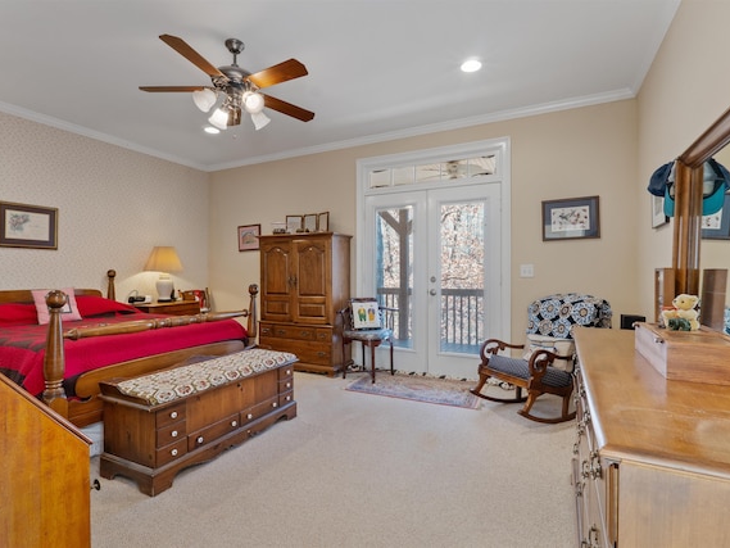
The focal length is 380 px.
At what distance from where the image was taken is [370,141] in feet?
14.7

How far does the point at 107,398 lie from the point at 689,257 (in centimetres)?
302

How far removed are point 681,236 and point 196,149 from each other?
198 inches

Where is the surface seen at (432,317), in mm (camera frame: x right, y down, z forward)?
(757, 486, 4185)

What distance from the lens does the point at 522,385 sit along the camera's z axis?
9.61 ft

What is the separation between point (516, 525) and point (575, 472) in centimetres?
39

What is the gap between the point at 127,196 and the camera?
4.60 meters

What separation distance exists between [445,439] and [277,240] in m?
2.96

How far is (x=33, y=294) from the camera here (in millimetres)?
3547

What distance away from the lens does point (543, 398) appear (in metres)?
3.40

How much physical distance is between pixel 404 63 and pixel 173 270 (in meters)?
3.67

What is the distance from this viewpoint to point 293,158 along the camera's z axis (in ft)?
16.4

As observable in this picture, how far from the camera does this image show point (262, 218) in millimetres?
5243

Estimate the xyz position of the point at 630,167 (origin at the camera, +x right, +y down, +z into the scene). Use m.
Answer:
(2.36, -0.95, 3.34)

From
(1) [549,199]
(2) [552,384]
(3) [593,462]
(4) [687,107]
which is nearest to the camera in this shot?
(3) [593,462]

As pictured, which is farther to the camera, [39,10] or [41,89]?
[41,89]

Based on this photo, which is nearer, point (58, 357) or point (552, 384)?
point (58, 357)

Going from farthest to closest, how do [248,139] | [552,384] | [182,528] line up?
[248,139], [552,384], [182,528]

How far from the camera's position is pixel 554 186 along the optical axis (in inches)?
143

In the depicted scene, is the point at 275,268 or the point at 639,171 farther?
the point at 275,268

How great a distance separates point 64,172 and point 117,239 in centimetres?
86

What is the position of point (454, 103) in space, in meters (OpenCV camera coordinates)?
(0.86, -1.63, 3.58)

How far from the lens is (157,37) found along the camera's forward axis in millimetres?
2571
